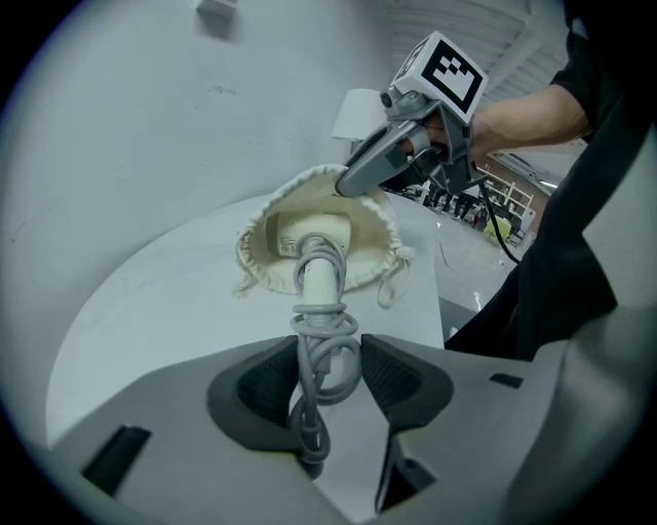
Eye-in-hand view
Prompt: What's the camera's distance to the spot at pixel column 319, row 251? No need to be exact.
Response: It's roughly 13 cm from the lens.

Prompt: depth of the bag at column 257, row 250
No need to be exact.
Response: The depth is 17 cm.

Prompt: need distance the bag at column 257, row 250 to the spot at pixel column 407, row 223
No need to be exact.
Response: That's roughly 40 cm.

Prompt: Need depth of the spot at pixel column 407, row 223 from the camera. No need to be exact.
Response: It's roughly 41 cm from the lens.

